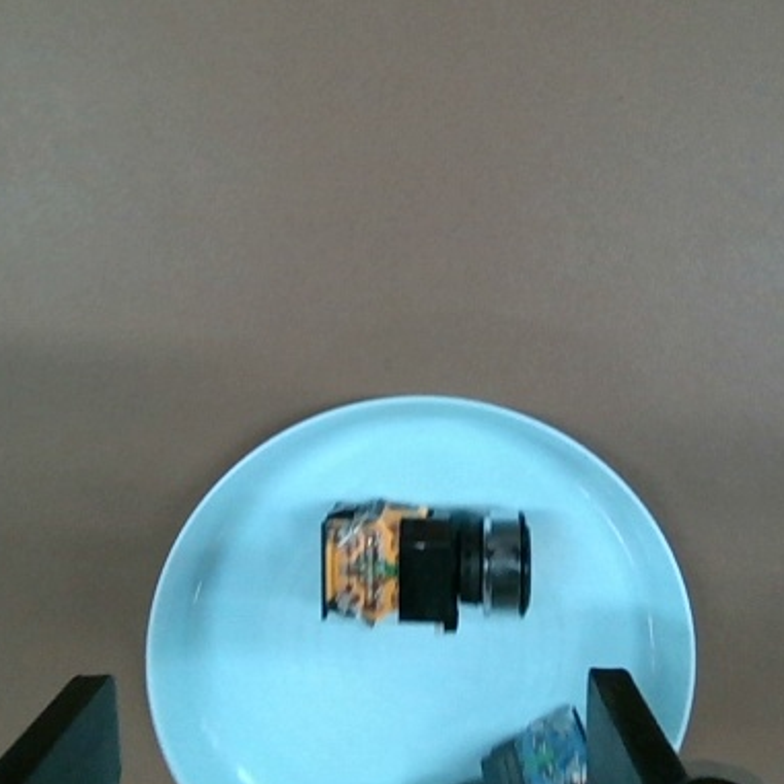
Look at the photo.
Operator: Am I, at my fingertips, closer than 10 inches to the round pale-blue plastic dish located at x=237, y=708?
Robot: yep
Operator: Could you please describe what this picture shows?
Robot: A round pale-blue plate on a brownish-grey surface holds a black, orange and silver device lying on its side, with a blue-patterned object near the dark gripper fingers at the bottom edge.
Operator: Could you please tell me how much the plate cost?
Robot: Sorry, the photo can't tell me that.
